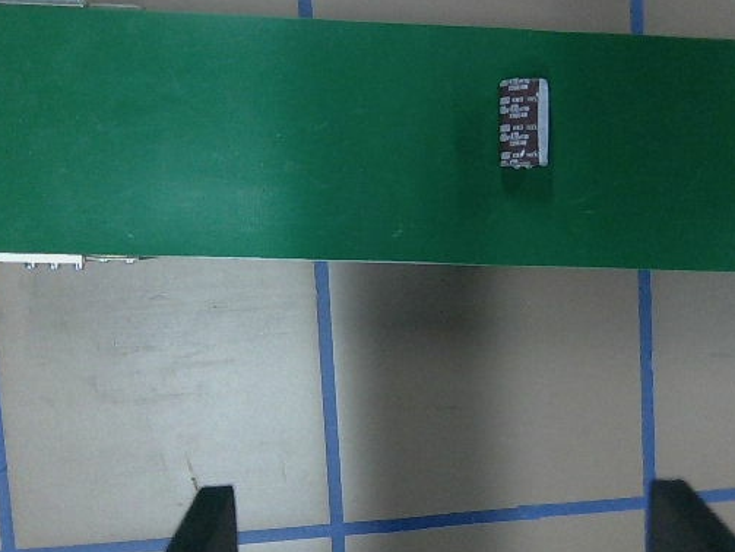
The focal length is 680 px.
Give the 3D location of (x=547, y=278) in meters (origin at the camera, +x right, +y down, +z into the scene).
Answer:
(0.135, 0.002, 0.504)

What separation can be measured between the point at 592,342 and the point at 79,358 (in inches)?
14.92

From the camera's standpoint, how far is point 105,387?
0.501 m

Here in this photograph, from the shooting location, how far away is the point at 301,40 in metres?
0.417

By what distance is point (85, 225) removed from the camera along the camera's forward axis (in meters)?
0.416

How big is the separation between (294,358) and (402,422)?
9.4 centimetres

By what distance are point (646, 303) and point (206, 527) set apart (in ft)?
1.478

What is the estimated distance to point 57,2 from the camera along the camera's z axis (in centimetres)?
40.6

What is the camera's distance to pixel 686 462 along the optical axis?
1.707 ft

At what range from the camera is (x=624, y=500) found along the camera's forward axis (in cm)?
52.1

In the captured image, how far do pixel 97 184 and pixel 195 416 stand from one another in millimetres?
187

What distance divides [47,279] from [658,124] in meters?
0.434

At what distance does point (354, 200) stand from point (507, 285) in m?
0.149

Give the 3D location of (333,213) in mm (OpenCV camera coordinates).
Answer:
(-21, -39, 422)

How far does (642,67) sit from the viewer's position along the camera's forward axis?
1.394 feet

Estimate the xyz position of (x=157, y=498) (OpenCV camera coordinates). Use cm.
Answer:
(-15.5, 16.4, 51.0)

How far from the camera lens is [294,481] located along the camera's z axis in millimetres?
512

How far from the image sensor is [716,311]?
0.510 m

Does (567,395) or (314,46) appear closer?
(314,46)

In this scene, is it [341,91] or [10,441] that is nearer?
[341,91]
